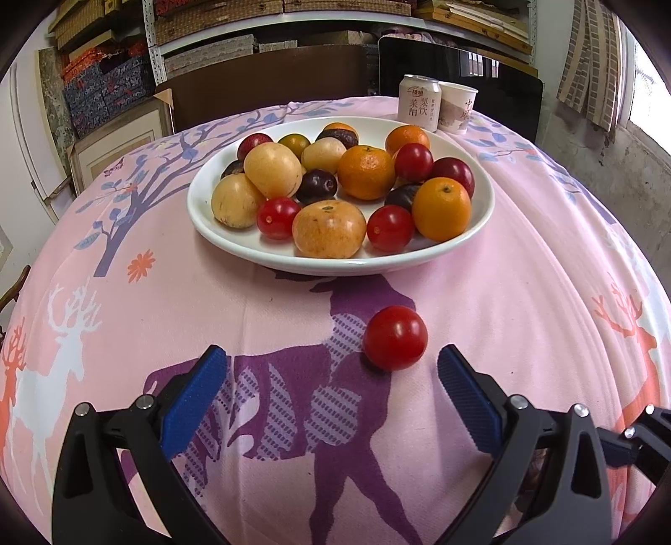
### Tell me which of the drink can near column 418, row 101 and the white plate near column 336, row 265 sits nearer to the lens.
the white plate

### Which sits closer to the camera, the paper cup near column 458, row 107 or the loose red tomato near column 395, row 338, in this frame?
the loose red tomato

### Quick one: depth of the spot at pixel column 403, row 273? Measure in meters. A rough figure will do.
0.16 m

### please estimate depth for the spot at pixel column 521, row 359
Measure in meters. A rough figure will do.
0.12 m

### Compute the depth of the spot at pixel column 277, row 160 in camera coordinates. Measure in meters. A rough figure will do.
0.15 m

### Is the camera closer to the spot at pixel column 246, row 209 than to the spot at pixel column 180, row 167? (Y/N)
Y

